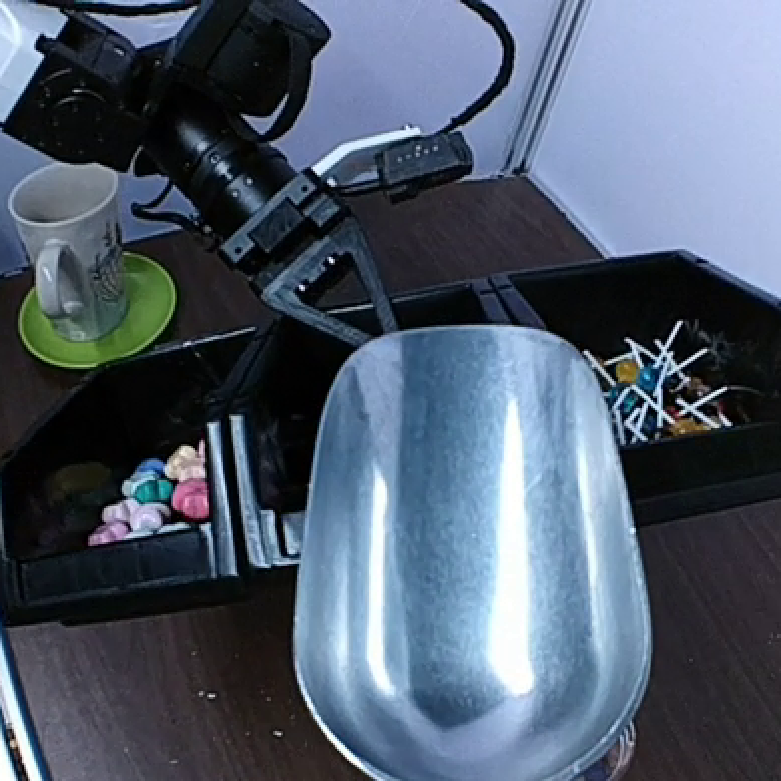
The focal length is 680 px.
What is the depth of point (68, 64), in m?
0.255
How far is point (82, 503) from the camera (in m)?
0.318
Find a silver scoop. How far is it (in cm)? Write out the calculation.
Pixel: (471, 638)
Edge pixels: (295, 640), (650, 640)
Span in pixels = 650 − 295 = 355 px
Physical span ≈ 5.6 cm
Distance = focal length × physical span ÷ span in pixels = 680 × 5.6 ÷ 355 = 10.7 cm
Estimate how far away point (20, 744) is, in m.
0.352
